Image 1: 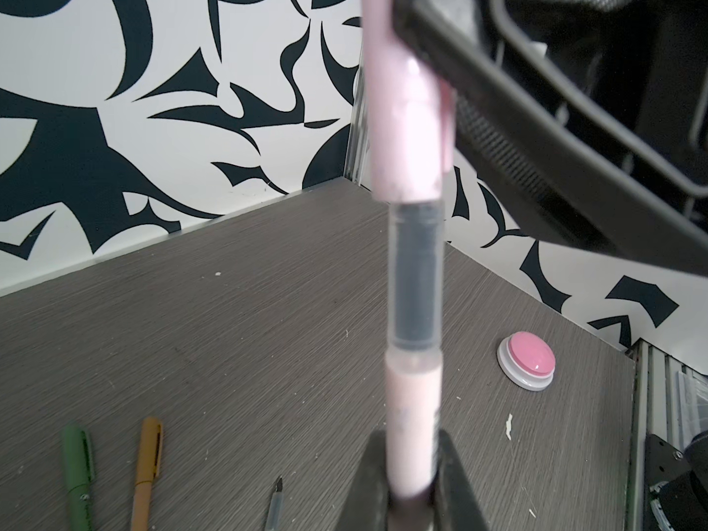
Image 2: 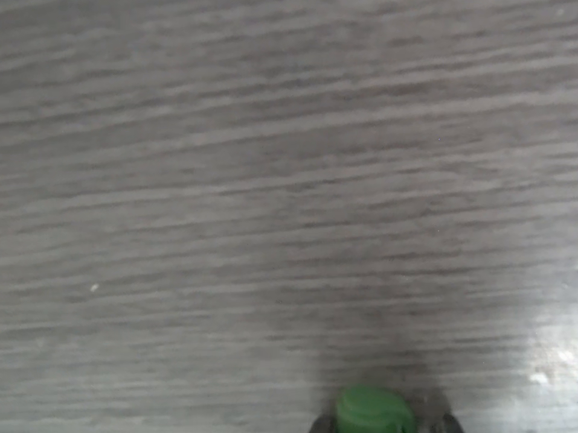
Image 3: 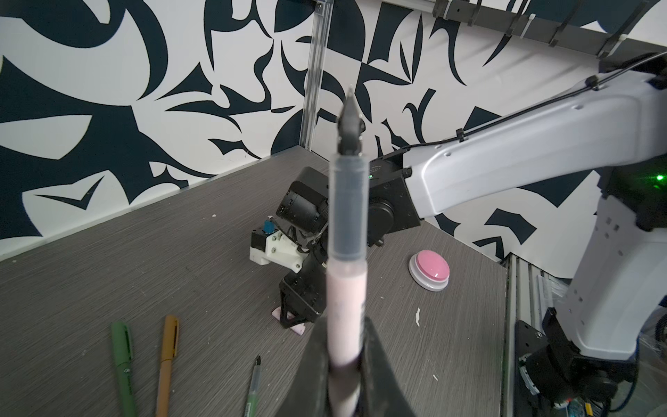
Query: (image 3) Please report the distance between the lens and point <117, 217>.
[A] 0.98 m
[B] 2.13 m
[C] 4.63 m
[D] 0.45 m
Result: D
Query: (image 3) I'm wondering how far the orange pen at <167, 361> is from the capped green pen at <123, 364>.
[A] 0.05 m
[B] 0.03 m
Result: A
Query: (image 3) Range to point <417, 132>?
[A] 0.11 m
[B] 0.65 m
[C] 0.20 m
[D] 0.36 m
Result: B
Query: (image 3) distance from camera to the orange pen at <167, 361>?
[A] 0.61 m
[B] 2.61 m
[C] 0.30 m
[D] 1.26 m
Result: C
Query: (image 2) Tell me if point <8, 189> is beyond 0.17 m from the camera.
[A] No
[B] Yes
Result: A
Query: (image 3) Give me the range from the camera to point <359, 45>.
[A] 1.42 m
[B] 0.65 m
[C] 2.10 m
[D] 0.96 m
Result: B
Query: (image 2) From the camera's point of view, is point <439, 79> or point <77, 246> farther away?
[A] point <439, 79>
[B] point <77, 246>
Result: B
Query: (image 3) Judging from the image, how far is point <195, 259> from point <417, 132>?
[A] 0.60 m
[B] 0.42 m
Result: A
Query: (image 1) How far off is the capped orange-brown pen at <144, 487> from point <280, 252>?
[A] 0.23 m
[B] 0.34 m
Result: B
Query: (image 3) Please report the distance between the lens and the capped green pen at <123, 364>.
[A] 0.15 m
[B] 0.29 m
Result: B
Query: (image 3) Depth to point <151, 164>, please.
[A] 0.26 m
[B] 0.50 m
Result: B
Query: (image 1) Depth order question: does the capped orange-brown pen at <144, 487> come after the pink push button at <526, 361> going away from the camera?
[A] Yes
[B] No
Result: B
